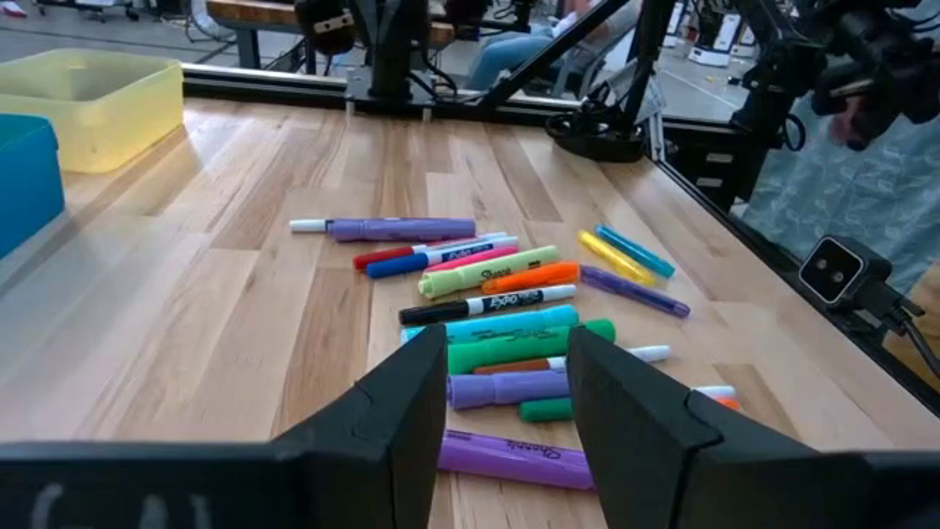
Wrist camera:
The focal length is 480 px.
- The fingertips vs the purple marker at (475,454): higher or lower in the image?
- Higher.
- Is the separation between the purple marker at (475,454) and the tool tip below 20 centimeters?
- Yes.
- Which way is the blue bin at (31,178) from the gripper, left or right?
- Left.
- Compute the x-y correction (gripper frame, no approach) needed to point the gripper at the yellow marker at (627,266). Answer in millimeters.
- Right: 120 millimeters, down: 80 millimeters.
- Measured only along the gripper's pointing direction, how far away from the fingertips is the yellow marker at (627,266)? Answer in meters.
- 0.284 meters.
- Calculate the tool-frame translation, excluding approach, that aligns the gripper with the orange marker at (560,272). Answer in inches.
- Right: 2.3 inches, down: 3.0 inches.
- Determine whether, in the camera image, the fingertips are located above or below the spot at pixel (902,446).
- Above.
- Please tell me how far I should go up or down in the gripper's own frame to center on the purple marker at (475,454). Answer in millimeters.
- Down: 106 millimeters.
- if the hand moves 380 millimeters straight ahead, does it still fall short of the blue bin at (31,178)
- No.
